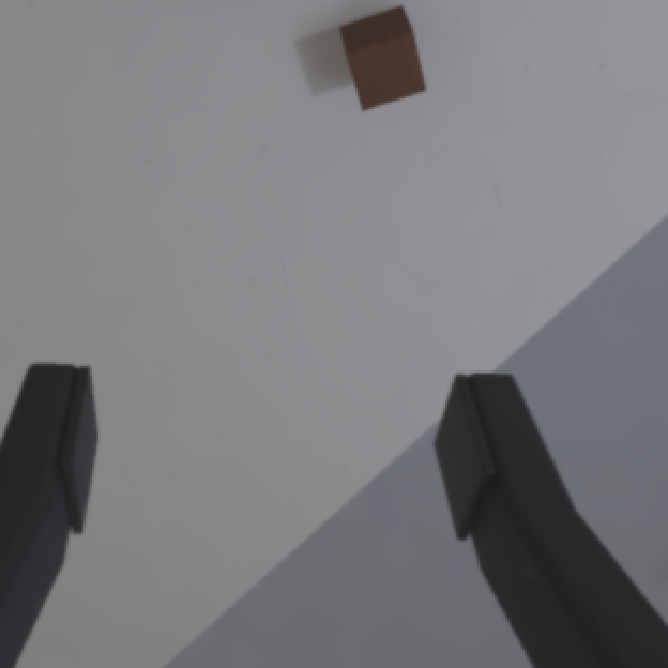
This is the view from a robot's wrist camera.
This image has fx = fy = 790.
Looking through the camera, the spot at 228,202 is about 48 cm away.
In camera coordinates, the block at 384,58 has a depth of 39 cm.
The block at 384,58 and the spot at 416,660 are 235 cm apart.
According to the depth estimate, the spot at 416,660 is 245 cm from the camera.
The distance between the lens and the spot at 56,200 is 47 cm.
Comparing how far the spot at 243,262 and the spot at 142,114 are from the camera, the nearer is the spot at 142,114.
